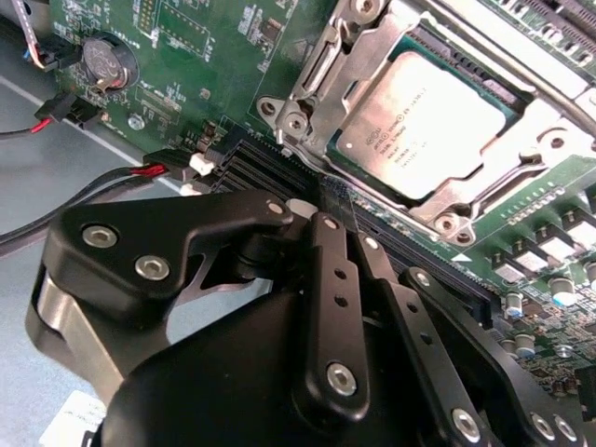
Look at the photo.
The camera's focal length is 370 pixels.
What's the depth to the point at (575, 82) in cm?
10.1cm.
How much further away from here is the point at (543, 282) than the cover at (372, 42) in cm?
4.7cm.
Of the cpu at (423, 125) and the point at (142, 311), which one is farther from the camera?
The cpu at (423, 125).
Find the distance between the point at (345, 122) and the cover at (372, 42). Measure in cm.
2.8cm.
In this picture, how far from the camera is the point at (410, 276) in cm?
11.9cm.
